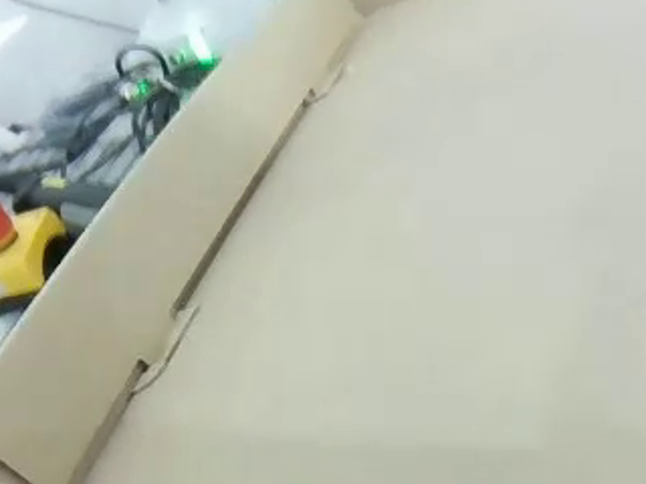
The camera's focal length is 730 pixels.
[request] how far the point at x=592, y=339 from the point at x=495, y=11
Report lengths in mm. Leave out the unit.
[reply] 212
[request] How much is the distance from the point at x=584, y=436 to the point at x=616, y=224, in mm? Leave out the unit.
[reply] 54
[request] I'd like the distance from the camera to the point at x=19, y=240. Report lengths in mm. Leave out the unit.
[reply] 648
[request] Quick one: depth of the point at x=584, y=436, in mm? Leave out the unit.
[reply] 120
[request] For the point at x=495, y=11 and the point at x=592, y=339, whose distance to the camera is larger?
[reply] point at x=495, y=11
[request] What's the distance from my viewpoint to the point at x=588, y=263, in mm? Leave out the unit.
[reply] 151
